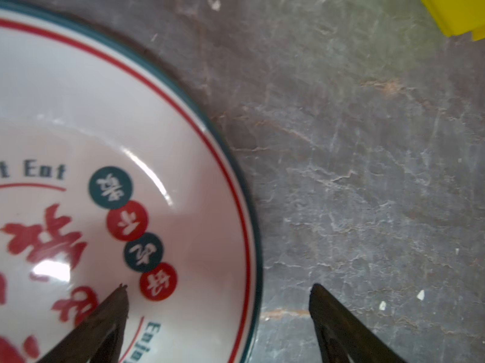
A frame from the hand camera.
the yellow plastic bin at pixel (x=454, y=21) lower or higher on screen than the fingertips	higher
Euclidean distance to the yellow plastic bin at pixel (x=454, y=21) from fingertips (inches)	10.1
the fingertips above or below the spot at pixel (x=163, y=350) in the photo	above
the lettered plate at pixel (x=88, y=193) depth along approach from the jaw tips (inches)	0.7
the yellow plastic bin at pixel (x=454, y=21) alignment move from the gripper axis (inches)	7.3 right / 4.7 up
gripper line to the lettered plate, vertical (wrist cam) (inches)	1.7 up
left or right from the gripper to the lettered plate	left
